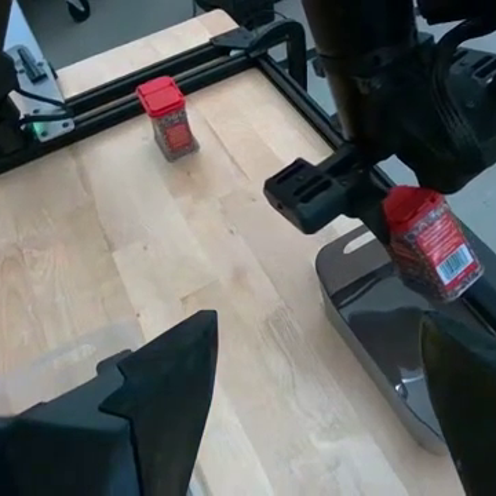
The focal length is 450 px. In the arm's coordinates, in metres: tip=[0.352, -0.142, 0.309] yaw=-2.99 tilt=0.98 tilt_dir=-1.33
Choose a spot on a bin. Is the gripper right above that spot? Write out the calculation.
Bin: pixel (386, 331)
Going straight down, the gripper lands at: (338, 489)
Gap right in the picture ≈ 0.057 m
Gap up in the picture ≈ 0.135 m
Picture right, in the arm's axes = (cos(yaw), sin(yaw)) = (cos(-2.99), sin(-2.99)) = (-0.989, -0.151)
Picture up, in the arm's axes = (-sin(yaw), cos(yaw)) = (0.151, -0.989)
Move = gap right × picture right + gap up × picture up = 0.057 × (-0.989, -0.151) + 0.135 × (0.151, -0.989) = (-0.036, -0.142) m
Target = tip + move = (0.352, -0.142) + (-0.036, -0.142) = (0.316, -0.284) m
Distance to move = √((-0.036)² + (-0.142)²) = 0.146 m
Lined up (within 0.02 m)? 0.146 ≥ 0.02, so no
